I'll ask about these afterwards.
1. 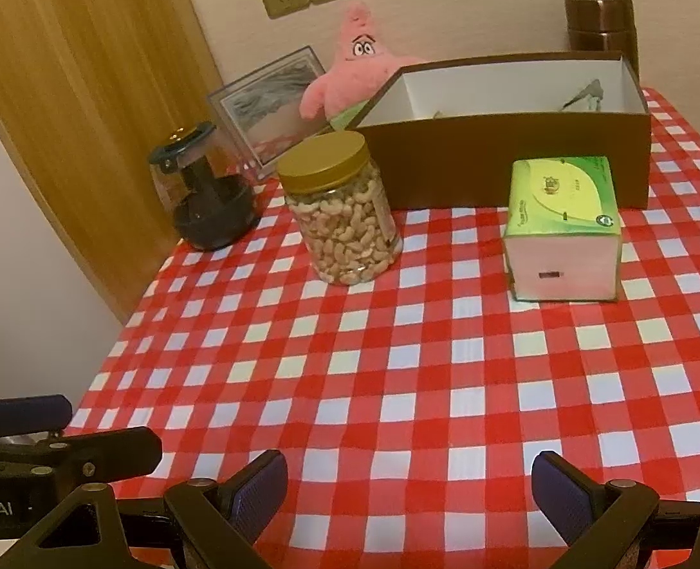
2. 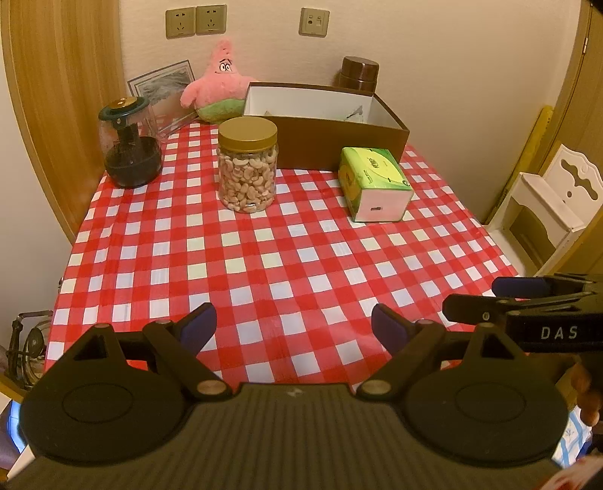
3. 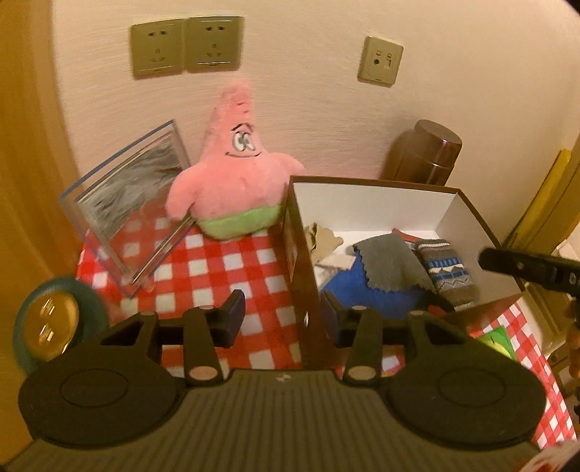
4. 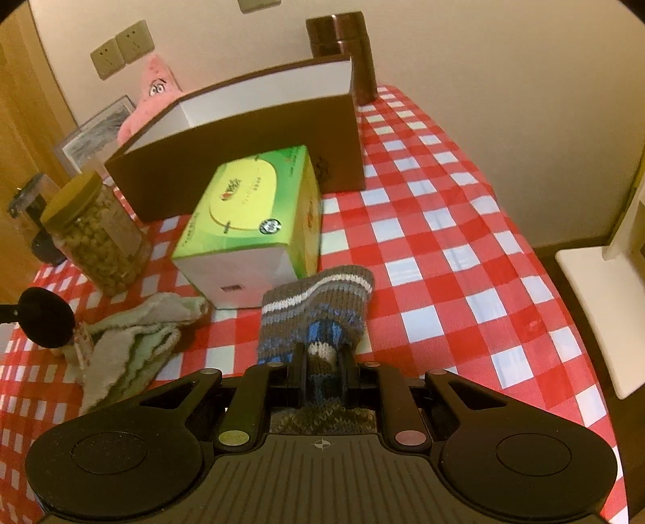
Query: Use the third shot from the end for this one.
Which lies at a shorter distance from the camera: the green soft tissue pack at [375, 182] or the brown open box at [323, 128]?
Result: the green soft tissue pack
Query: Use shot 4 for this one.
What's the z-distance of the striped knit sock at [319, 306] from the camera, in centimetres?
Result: 15.1 centimetres
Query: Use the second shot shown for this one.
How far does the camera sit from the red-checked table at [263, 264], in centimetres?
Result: 40.5 centimetres
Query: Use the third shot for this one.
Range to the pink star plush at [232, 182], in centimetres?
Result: 36.6 centimetres
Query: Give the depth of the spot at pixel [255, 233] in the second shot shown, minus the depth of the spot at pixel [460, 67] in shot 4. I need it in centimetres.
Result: -8.1 centimetres
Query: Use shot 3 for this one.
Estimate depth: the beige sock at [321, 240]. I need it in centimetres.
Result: 43.1 centimetres
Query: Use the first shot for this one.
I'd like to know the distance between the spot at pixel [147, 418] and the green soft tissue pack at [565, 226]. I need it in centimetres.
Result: 44.1 centimetres
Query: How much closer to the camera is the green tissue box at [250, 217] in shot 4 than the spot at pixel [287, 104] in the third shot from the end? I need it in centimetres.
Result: 49.5 centimetres
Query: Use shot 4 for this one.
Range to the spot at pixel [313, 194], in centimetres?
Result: 28.3 centimetres
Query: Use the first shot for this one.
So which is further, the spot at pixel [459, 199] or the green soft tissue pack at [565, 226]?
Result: the spot at pixel [459, 199]
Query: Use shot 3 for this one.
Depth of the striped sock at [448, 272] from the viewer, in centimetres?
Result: 41.9 centimetres
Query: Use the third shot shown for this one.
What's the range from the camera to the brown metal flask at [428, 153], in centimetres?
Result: 46.1 centimetres
